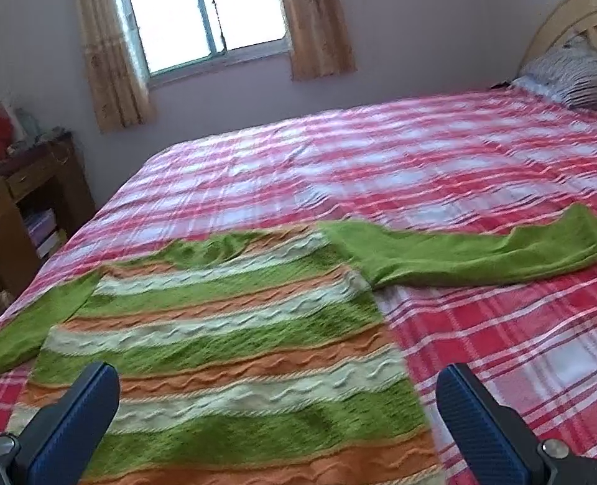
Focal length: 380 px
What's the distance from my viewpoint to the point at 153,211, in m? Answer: ~0.796 m
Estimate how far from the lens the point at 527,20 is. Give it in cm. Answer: ~152.1 cm
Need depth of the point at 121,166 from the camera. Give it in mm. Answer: ~2301 mm
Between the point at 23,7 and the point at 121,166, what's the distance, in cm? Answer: ~144.9 cm
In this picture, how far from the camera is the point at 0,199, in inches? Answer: ~55.5 in
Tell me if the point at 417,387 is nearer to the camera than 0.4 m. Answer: Yes
